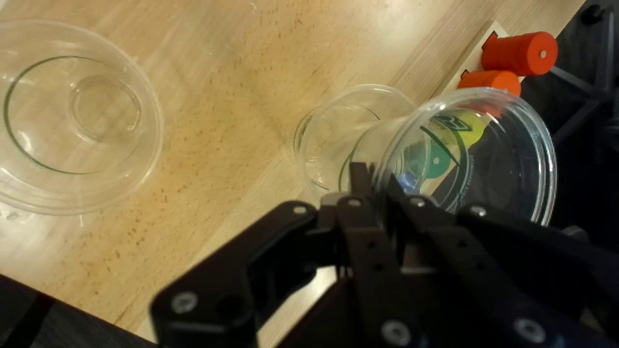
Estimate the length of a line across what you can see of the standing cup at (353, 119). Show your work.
Physical span ≈ 11.2 cm
Opposite edges: (302, 173), (385, 86)
Span in pixels = √((385 − 302)² + (173 − 86)²) = 120 px
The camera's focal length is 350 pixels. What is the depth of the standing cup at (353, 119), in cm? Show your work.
Depth = focal length × physical span ÷ span in pixels = 350 × 11.2 ÷ 120 = 32.7 cm
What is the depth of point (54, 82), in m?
0.26
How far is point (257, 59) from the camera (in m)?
0.29
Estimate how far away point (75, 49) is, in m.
0.26
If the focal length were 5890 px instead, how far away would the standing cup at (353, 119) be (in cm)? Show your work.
Depth = focal length × physical span ÷ span in pixels = 5890 × 11.2 ÷ 120 = 549.7 cm
